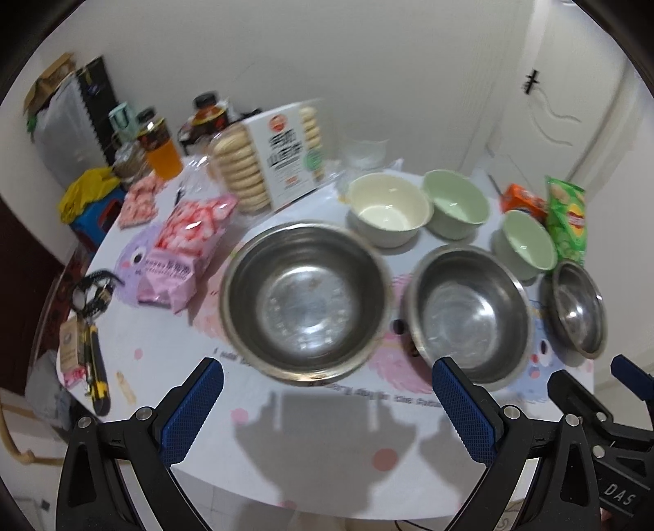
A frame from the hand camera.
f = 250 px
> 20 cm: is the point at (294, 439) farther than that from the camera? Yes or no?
yes
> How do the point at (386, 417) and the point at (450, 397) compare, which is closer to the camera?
the point at (450, 397)
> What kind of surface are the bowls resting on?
A white table with a cartoon-patterned cover
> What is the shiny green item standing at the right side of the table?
A snack packet
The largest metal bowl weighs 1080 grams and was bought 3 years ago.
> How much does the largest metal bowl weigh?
The largest metal bowl weighs 1080 grams.
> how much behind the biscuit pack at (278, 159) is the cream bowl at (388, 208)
roughly 8.7 cm
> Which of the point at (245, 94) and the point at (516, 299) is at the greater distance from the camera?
the point at (245, 94)
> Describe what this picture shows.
A robot's grippers reach toward a white table holding metal bowls, pale green bowls, packaged food, bottles and other household items.
